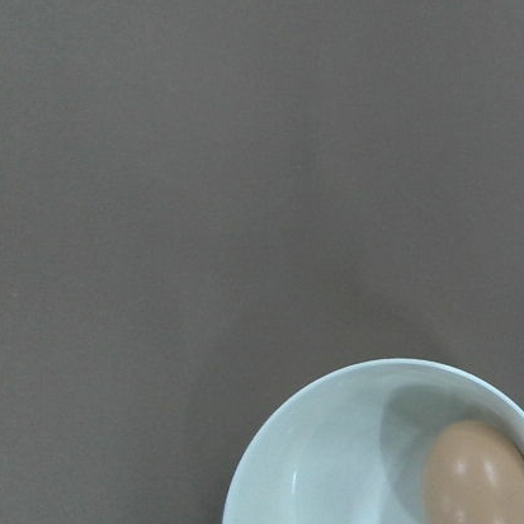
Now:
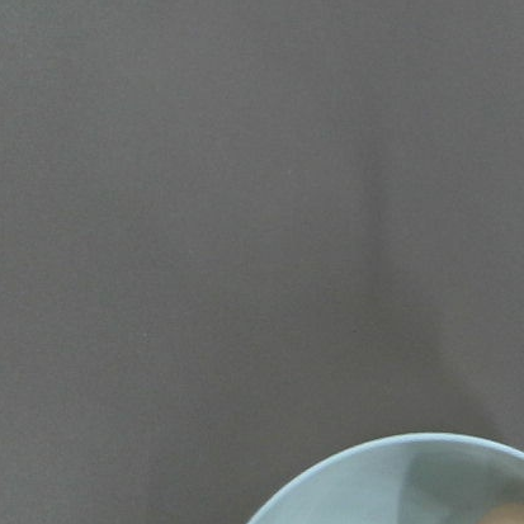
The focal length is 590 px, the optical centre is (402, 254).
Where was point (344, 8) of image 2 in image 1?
[339, 34]
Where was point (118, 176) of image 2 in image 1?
[159, 168]
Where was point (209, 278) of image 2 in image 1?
[231, 248]
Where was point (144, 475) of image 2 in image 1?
[178, 403]
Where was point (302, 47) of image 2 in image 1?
[305, 65]
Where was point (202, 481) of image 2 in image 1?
[224, 408]
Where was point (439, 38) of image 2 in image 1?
[415, 58]
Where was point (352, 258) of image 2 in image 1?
[343, 233]
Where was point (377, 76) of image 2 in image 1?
[365, 89]
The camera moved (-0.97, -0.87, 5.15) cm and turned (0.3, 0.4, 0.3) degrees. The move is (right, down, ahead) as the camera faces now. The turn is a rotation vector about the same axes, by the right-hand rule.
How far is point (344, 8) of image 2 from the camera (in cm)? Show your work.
Same point in image 1: (339, 34)
Lens distortion: small
With the camera's turn undone = (339, 34) rotated by (-0.3, -0.4, -0.3) degrees = (334, 38)
Disparity in y = 38 - 8 = 30 px
Pixels from centre = 38 - 254 = -216 px
Depth = (focal length * move down - pixels from centre * move ahead) / disparity = (590 * (-0.87) - (-216) * 5.15) / 30 = (-513.3 - (-1112.4)) / 30 = 599.1 / 30 = 20.0 cm
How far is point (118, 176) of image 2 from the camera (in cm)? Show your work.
Same point in image 1: (159, 168)
Lens distortion: small
With the camera's turn undone = (159, 168) rotated by (-0.3, -0.4, -0.3) degrees = (154, 172)
Disparity in x = 154 - 118 = 36 px
Pixels from centre = 154 - 402 = -248 px
Depth = (focal length * move right - pixels from centre * move ahead) / disparity = (590 * (-0.97) - (-248) * 5.15) / 36 = (-572.3 - (-1277.2)) / 36 = 704.9 / 36 = 19.6 cm
